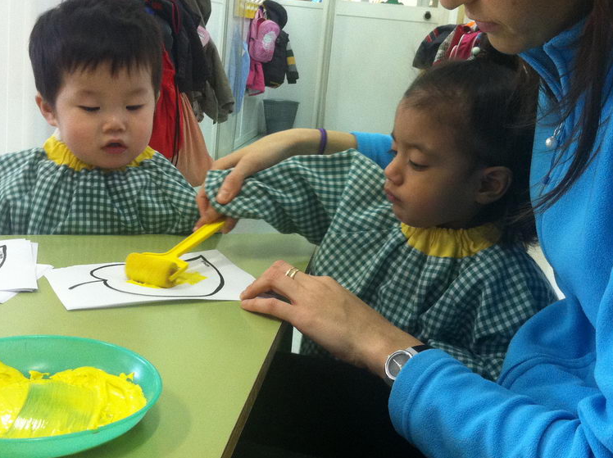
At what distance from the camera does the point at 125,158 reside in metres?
1.32

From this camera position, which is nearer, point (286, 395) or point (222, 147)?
point (286, 395)

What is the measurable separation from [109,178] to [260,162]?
0.31 m

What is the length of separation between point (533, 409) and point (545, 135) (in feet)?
1.24

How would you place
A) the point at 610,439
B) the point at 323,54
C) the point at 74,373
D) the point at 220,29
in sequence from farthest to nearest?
the point at 323,54, the point at 220,29, the point at 74,373, the point at 610,439

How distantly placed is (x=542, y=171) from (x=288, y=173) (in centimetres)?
45

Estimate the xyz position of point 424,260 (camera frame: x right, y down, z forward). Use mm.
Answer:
(179, 48, 1107)

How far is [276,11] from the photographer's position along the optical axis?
5.08 m

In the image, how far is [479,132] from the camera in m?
1.08

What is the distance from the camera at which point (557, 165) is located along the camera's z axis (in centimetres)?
74

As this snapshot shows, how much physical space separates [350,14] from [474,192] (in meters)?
4.72

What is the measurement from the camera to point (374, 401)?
1.05 metres

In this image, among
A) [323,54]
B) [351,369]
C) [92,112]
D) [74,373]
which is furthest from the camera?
[323,54]

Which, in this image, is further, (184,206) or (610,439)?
(184,206)

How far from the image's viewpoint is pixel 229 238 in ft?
4.06

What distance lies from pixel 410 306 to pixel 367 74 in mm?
4786

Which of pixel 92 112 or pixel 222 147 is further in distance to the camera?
pixel 222 147

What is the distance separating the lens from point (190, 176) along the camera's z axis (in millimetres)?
2594

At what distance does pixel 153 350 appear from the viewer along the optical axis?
0.74 m

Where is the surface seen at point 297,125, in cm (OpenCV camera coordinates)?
(-8, -87, 608)

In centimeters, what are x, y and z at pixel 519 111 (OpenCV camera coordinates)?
(31, -17, 106)

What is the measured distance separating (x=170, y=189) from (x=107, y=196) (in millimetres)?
116

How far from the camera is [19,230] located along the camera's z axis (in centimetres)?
130
